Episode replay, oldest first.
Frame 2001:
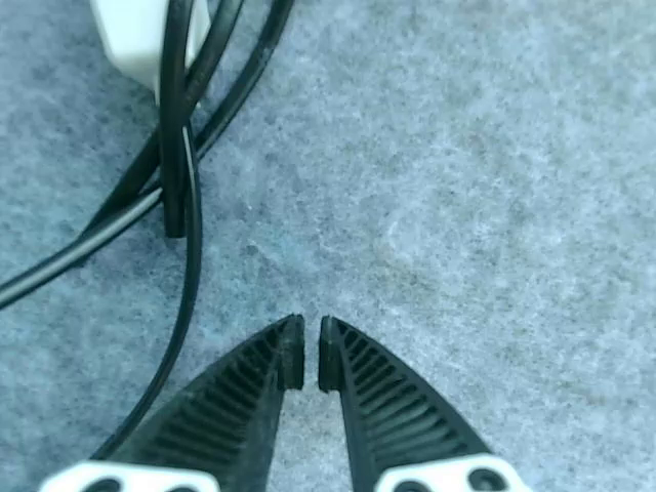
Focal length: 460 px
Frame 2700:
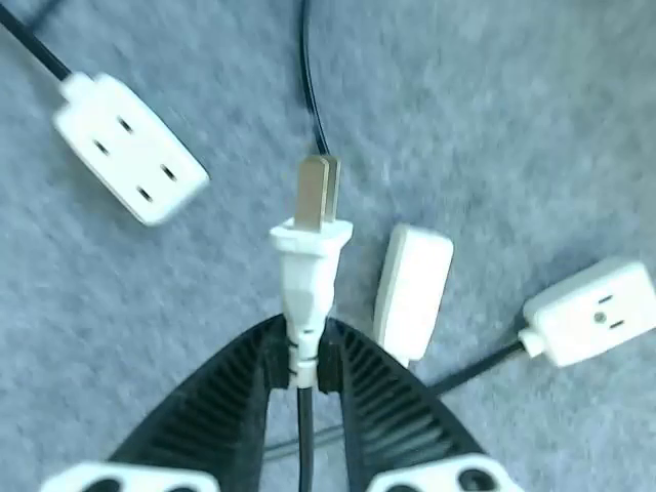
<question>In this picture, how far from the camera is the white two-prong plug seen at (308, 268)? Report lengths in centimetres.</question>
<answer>11.1 cm</answer>
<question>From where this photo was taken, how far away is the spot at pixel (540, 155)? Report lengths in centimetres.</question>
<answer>20.7 cm</answer>
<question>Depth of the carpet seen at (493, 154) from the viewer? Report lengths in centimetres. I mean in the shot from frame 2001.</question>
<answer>13.8 cm</answer>
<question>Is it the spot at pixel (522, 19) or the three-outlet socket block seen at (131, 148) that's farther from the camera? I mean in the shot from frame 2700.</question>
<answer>The spot at pixel (522, 19)</answer>
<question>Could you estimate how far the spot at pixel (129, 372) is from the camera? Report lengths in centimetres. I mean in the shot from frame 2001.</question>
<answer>12.8 cm</answer>
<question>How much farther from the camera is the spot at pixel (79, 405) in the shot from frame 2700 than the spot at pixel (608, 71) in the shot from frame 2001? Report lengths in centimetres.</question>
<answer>5.3 cm</answer>
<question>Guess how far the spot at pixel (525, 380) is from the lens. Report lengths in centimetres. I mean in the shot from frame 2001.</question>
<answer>14.0 cm</answer>
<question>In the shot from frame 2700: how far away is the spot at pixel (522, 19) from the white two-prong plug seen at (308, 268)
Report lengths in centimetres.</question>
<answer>16.0 cm</answer>
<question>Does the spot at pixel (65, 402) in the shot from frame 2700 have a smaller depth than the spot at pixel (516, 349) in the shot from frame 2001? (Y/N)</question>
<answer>N</answer>
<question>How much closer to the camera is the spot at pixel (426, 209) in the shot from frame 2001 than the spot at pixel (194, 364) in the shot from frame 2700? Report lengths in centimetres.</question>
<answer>6.3 cm</answer>
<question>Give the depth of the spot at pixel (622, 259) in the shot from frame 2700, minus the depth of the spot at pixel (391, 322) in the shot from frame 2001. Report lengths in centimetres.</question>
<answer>6.3 cm</answer>
